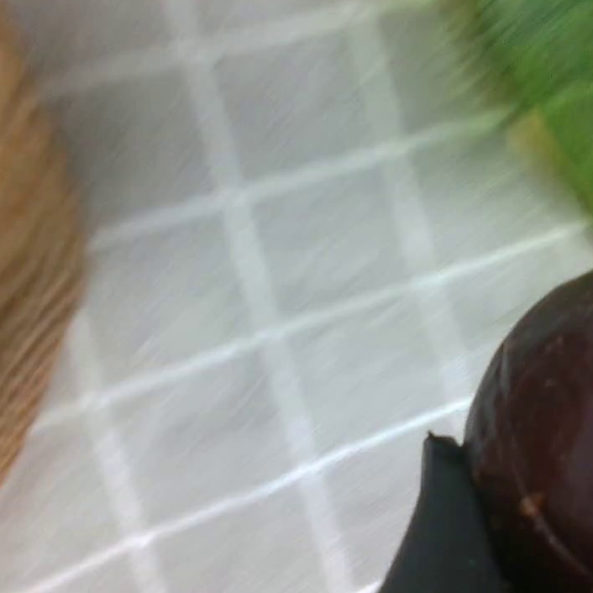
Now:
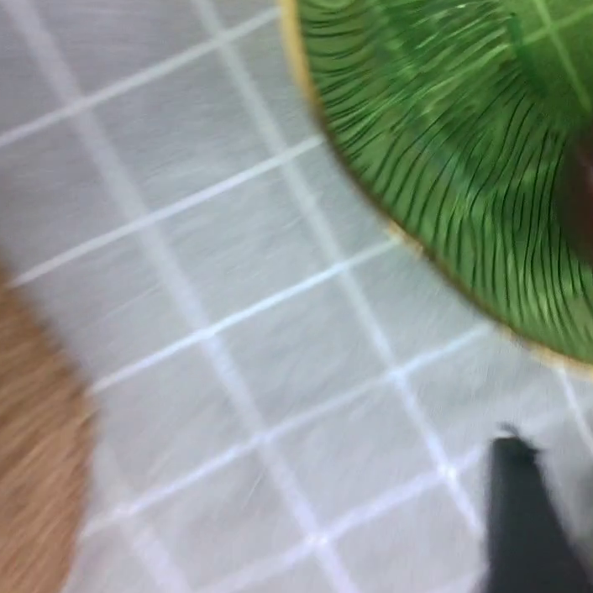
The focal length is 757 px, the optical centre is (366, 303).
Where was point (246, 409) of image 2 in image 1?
[260, 298]
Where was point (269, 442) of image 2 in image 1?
[278, 340]
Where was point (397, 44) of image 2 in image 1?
out of view
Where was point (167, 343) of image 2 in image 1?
[183, 209]
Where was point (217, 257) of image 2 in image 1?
[253, 124]
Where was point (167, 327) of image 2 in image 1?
[186, 192]
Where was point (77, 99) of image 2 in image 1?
out of view
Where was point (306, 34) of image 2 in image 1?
out of view
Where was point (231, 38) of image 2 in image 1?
out of view
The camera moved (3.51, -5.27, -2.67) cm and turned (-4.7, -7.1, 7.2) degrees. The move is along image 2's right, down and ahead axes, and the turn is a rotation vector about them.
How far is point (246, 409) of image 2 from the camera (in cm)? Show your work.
Match in image 1: (260, 298)
Lens distortion: small
With the camera's turn undone = (260, 298) rotated by (4.7, 7.1, -7.2) degrees = (350, 244)
Disparity in y = 244 - 409 = -165 px
Pixels from centre = 244 - 303 = -59 px
Depth = (focal length * move down - pixels from centre * move ahead) / disparity = (757 * (-5.27) - (-59) * (-2.67)) / (-165) = (-3989.39 - 157.53) / (-165) = -4146.92 / (-165) = 25.1 cm
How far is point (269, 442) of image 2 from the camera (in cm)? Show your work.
Match in image 1: (278, 340)
Lens distortion: small
With the camera's turn undone = (278, 340) rotated by (4.7, 7.1, -7.2) degrees = (373, 283)
Disparity in y = 283 - 442 = -159 px
Pixels from centre = 283 - 303 = -20 px
Depth = (focal length * move down - pixels from centre * move ahead) / disparity = (757 * (-5.27) - (-20) * (-2.67)) / (-159) = (-3989.39 - 53.4) / (-159) = -4042.79 / (-159) = 25.4 cm
